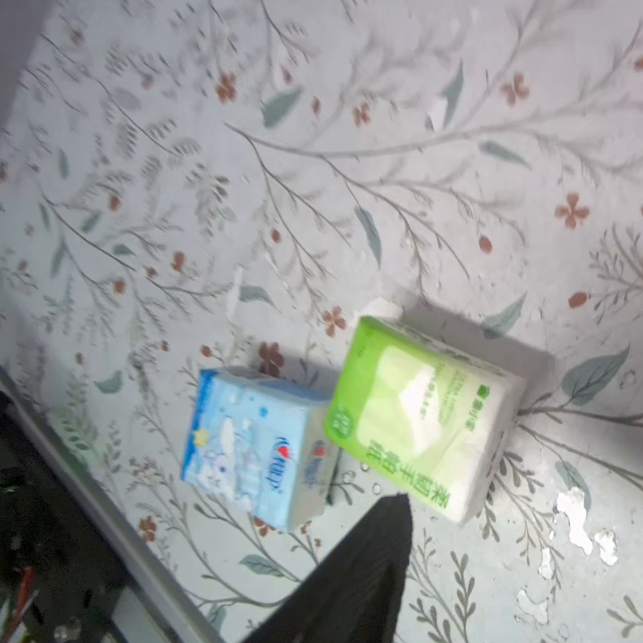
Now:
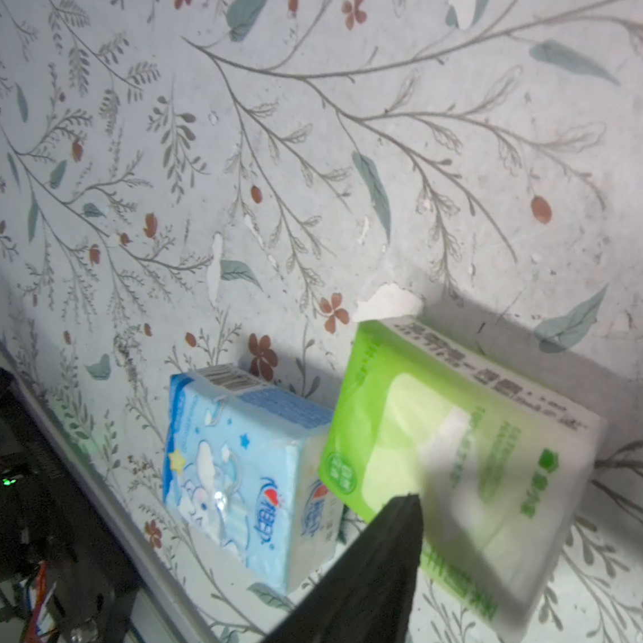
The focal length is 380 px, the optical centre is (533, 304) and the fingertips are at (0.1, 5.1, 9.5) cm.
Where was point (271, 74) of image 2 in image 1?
[295, 152]
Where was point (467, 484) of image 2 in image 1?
[431, 414]
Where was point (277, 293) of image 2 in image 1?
[287, 309]
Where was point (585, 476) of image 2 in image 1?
[509, 408]
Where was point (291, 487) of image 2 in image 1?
[299, 443]
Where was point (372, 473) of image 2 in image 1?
[365, 419]
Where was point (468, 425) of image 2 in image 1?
[433, 375]
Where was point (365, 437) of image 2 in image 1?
[361, 394]
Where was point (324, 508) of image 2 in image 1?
[320, 467]
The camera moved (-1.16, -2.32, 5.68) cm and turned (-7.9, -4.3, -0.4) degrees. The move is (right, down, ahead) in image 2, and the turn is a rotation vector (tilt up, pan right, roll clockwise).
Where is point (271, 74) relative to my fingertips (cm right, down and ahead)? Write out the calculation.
Match in image 1: (295, 152)
Lens distortion: small
Without the rotation = (295, 152) rotated by (7.9, 4.3, 0.4) degrees = (320, 94)
Shift in x = 320 - 271 = 49 px
Pixels from centre = 320 - 533 = -213 px
Depth = (focal length * move right - pixels from centre * move ahead) / shift = (380 * (-1.16) - (-213) * 5.68) / 49 = (-440.8 - (-1209.84)) / 49 = 769.04 / 49 = 15.7 cm
Right of the camera ≈ -10.9 cm
Down from the camera ≈ -8.9 cm
Offset = (right, down, depth) - fingertips = (-10.9, -8.9, 15.7) - (0.1, 5.1, 9.5) = (-11.0, -14.0, 6.2) cm
Between the fingers? no
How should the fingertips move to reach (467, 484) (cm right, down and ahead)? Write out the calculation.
Match in image 1: (431, 414)
Lens distortion: small
Without the rotation = (431, 414) rotated by (7.9, 4.3, 0.4) degrees = (463, 357)
Shift in y = 357 - 484 = -127 px
Pixels from centre = 357 - 304 = 53 px
Depth = (focal length * move down - pixels from centre * move ahead) / shift = (380 * (-2.32) - 53 * 5.68) / (-127) = (-881.6 - 301.04) / (-127) = -1182.64 / (-127) = 9.3 cm
Right of the camera ≈ -1.6 cm
Down from the camera ≈ 4.1 cm
Offset = (right, down, depth) - fingertips = (-1.6, 4.1, 9.3) - (0.1, 5.1, 9.5) = (-1.7, -1.0, -0.2) cm
Between the fingers? yes
